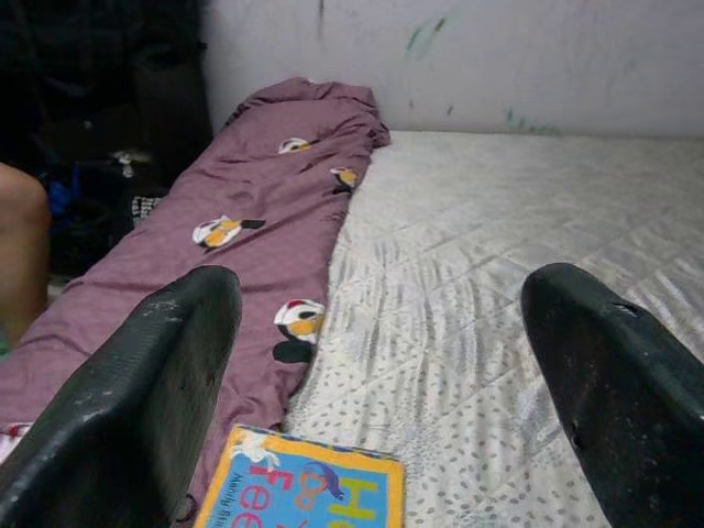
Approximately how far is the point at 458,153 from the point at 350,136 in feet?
0.967

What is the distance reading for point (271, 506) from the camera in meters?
0.407

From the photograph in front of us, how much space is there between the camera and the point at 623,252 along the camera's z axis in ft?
2.590

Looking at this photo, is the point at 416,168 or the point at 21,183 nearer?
the point at 21,183

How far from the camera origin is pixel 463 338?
0.617 metres

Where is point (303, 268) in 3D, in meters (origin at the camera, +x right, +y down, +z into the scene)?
(-0.083, 0.009, 0.724)

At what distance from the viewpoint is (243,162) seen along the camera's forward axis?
1.090m

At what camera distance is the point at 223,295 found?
0.305 ft

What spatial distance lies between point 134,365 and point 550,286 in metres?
0.075

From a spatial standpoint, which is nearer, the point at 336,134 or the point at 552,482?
the point at 552,482

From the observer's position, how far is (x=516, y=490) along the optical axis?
43.9cm

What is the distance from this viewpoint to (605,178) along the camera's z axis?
1.058 metres

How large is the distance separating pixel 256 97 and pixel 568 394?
4.578ft

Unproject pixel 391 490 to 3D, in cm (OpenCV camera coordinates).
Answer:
(3.6, 22.2, 43.8)

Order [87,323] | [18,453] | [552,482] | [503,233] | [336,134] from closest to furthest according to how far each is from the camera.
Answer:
[18,453], [552,482], [87,323], [503,233], [336,134]

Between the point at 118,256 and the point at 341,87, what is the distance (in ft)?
2.701

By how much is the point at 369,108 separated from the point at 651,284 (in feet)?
2.855

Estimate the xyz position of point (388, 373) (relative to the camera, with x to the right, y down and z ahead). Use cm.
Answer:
(4.3, 13.9, 56.8)

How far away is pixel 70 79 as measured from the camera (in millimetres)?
1043

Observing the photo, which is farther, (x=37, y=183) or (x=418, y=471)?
(x=37, y=183)

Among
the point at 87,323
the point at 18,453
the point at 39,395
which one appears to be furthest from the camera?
the point at 87,323

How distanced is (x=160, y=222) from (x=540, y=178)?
85.3 centimetres

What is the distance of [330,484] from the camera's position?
433 millimetres
